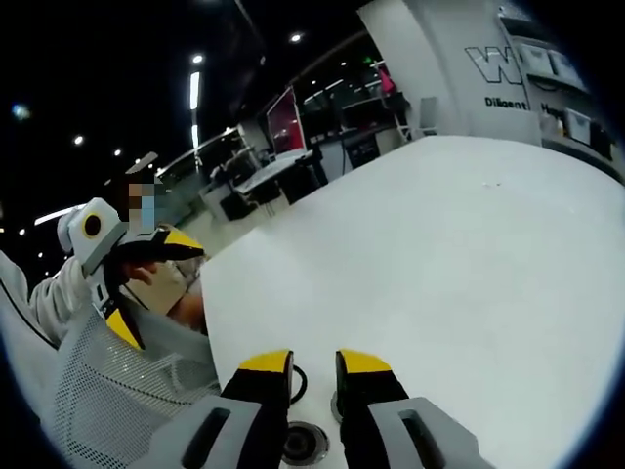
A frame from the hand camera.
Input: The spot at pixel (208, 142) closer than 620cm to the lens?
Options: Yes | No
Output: Yes
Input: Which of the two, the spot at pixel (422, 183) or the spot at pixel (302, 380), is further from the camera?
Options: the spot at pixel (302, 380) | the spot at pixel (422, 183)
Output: the spot at pixel (422, 183)
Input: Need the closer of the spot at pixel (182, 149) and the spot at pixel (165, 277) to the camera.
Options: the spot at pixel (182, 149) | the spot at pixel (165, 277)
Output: the spot at pixel (165, 277)
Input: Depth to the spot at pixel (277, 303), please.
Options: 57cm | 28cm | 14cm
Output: 28cm
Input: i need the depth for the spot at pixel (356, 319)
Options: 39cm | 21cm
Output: 21cm
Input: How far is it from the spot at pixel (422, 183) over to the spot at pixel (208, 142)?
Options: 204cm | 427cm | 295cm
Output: 427cm
